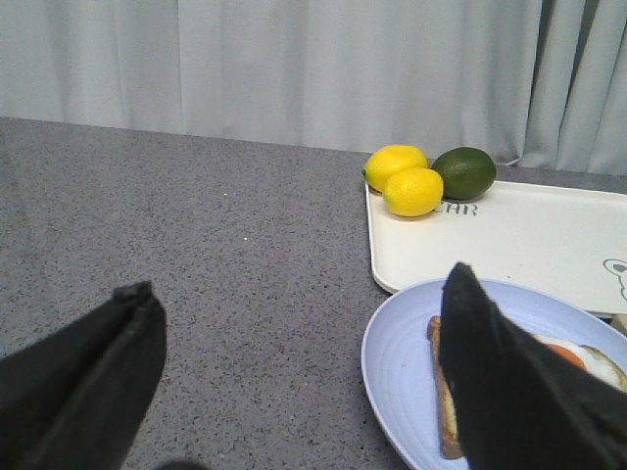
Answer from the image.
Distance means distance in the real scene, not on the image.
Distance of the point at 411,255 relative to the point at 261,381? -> about 23 cm
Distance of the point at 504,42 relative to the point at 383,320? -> about 48 cm
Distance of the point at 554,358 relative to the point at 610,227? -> about 62 cm
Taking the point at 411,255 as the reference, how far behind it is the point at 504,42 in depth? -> about 16 cm
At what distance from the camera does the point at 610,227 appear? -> about 61 cm
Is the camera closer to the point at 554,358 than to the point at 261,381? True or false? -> true
